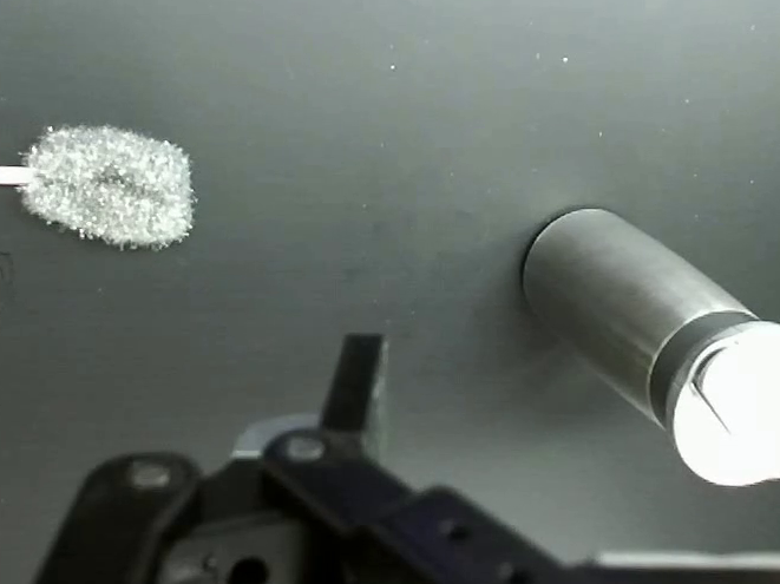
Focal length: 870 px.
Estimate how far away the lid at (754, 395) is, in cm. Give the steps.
True size: about 8.8 cm
Edge pixels: (724, 484), (779, 325)
Size in pixels = sqrt((779 - 724)^2 + (484 - 325)^2) = 168 px
Depth = focal length * true size / size in pixels = 870 * 8.8 / 168 = 45.6 cm
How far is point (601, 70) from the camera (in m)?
0.61
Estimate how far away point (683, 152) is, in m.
0.64
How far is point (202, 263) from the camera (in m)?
0.58
